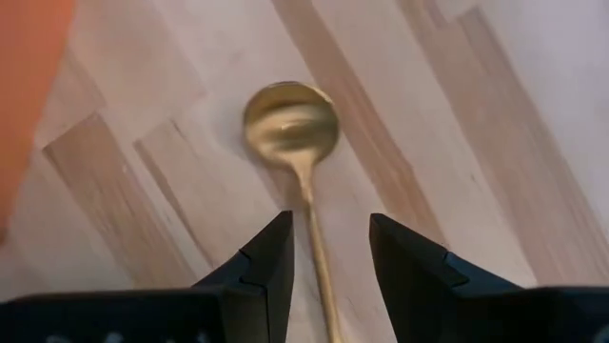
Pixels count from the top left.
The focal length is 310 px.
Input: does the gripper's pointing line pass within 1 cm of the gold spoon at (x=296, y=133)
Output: no
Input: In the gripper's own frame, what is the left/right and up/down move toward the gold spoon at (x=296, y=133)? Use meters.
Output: left 0.017 m and up 0.024 m
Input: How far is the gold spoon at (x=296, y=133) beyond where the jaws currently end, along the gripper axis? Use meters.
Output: 0.035 m
